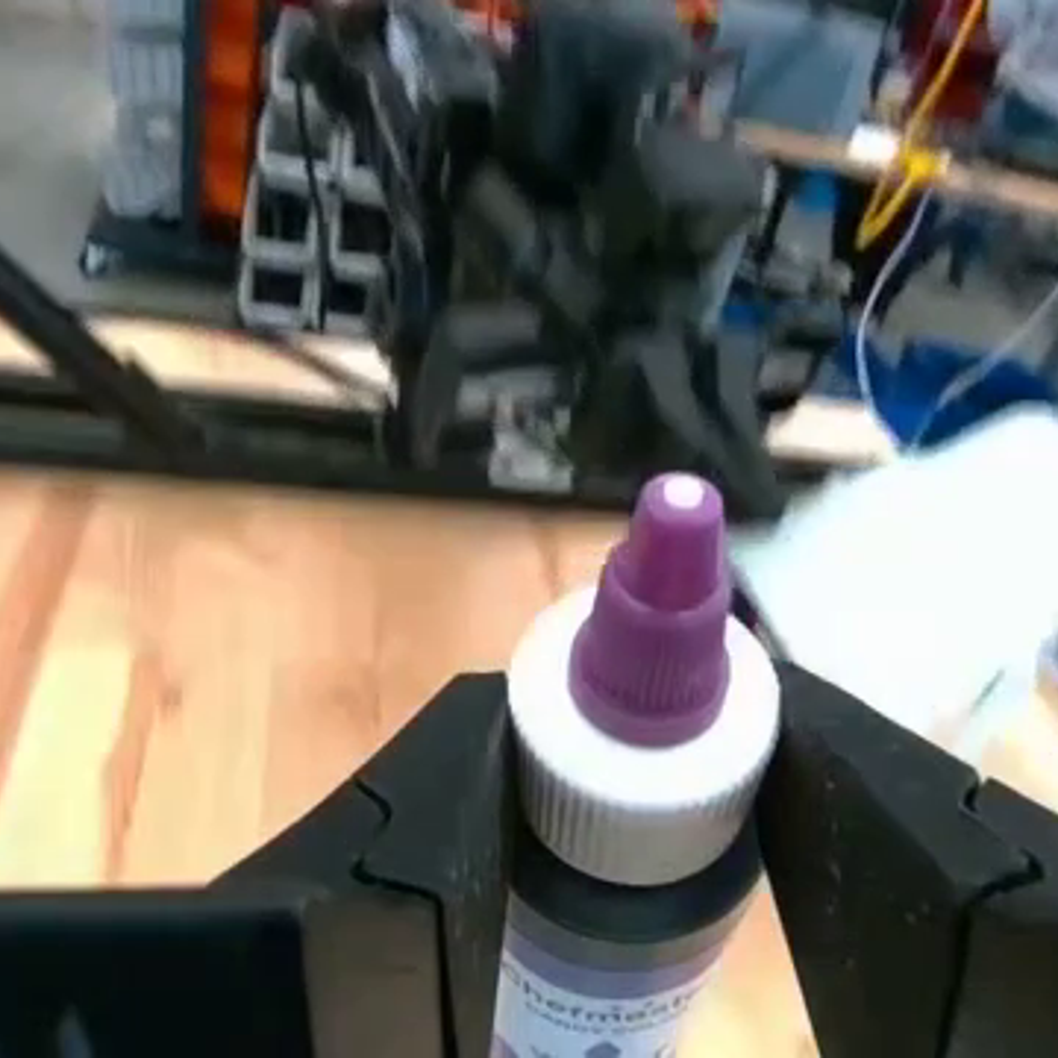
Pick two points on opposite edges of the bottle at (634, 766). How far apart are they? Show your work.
Physical span ≈ 2.2 cm
Opposite edges: (517, 762), (761, 772)
Span in the image = √((761 − 517)² + (772 − 762)²) = 244 px
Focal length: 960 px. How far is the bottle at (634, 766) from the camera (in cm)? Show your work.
Distance = focal length × physical span ÷ span in the image = 960 × 2.2 ÷ 244 = 8.7 cm
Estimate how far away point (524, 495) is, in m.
0.550
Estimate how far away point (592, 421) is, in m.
0.340
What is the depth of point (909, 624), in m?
0.336
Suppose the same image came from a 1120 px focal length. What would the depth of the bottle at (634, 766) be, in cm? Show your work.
Distance = focal length × physical span ÷ span in the image = 1120 × 2.2 ÷ 244 = 10.1 cm
